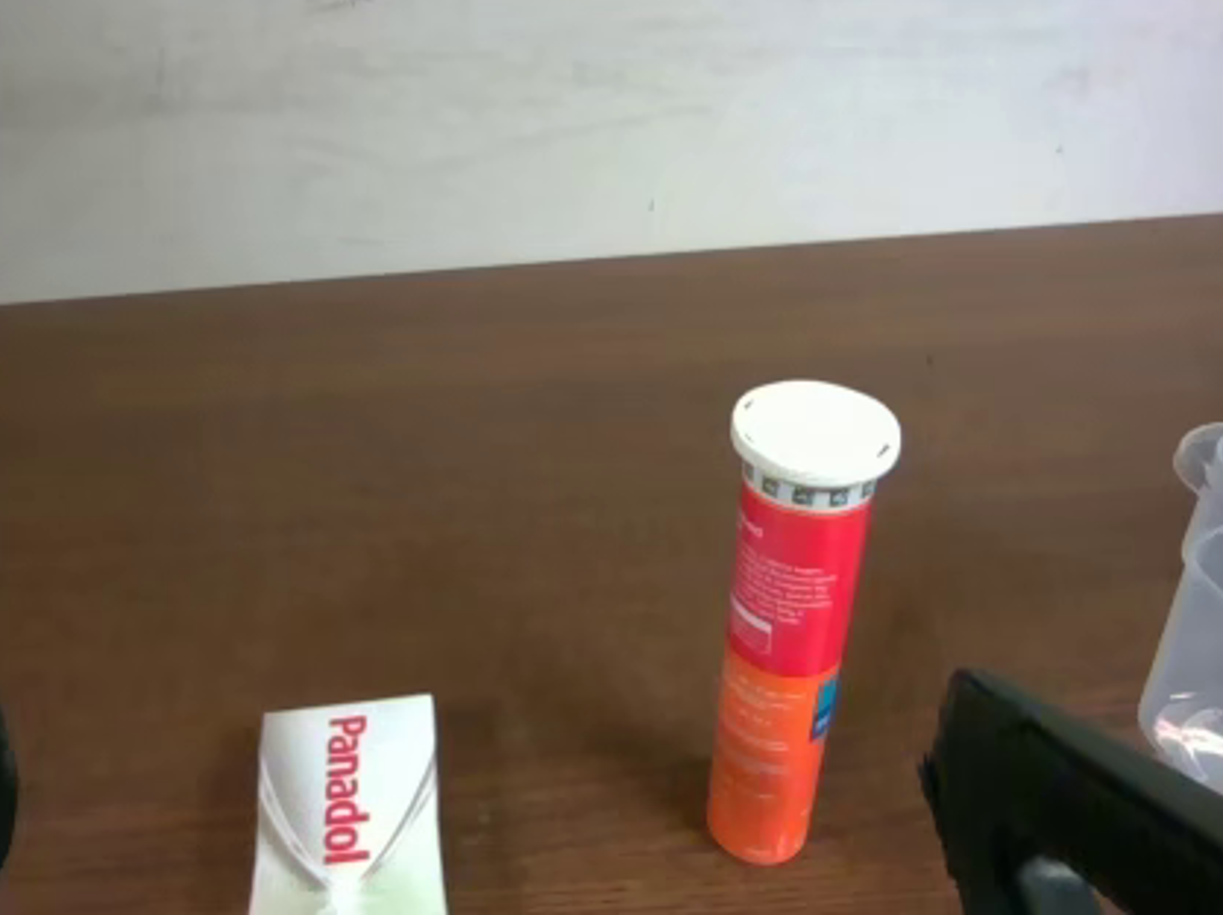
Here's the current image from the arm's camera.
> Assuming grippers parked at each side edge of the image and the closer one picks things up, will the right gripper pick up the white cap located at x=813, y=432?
yes
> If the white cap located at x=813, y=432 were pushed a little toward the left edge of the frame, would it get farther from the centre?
no
